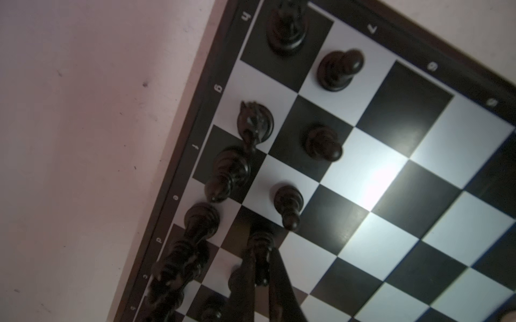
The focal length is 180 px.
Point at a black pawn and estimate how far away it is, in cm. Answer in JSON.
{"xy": [289, 201], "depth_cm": 9.1}
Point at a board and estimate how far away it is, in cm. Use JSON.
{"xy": [400, 248], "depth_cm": 10.2}
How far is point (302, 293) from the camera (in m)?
0.115
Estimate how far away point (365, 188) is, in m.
0.095
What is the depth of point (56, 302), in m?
0.162
